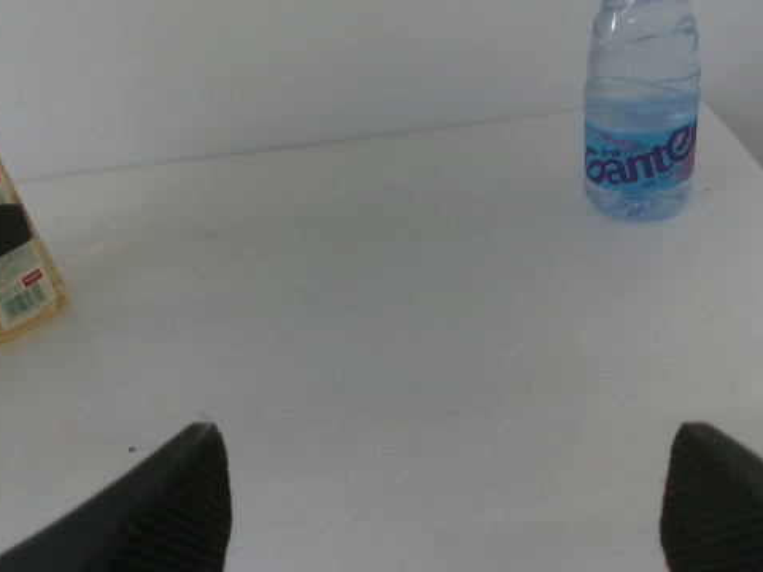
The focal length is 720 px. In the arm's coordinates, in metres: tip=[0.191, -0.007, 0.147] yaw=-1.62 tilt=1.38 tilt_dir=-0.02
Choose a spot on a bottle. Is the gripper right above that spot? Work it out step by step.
Bottle: at (642, 56)
Going straight down, the gripper lands: below the picture
Offset right in the picture: about 0.120 m
Offset up in the picture: about 0.328 m
Picture right, in the arm's axes = (cos(yaw), sin(yaw)) = (cos(-1.62), sin(-1.62)) = (-0.049, -0.999)
Picture up, in the arm's axes = (-sin(yaw), cos(yaw)) = (0.999, -0.049)
Move = offset right * picture right + offset up * picture up = 0.120 * (-0.049, -0.999) + 0.328 * (0.999, -0.049) = (0.322, -0.136) m
New position = tip + move = (0.191, -0.007) + (0.322, -0.136) = (0.513, -0.143) m
Length of the move = sqrt(0.322^2 + (-0.136)^2) = 0.350 m
Lined up (within 0.02 m)? 0.350 >= 0.02, so no
